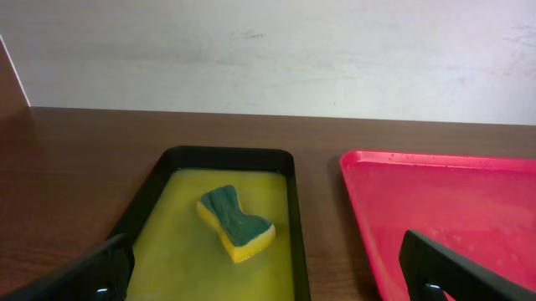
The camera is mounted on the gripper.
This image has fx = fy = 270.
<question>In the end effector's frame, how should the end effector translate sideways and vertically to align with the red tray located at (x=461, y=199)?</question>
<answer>Right: 0.273 meters, down: 0.157 meters.</answer>
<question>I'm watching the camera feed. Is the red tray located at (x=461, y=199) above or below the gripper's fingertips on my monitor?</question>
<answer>Above.</answer>
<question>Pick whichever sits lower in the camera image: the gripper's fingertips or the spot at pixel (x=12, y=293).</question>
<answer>The spot at pixel (x=12, y=293).</answer>
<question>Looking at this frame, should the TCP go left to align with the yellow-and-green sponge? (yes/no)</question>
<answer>Yes.</answer>
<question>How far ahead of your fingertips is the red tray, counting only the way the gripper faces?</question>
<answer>Around 0.243 meters.</answer>
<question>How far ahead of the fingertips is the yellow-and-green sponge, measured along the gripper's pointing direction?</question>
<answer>Around 0.144 meters.</answer>
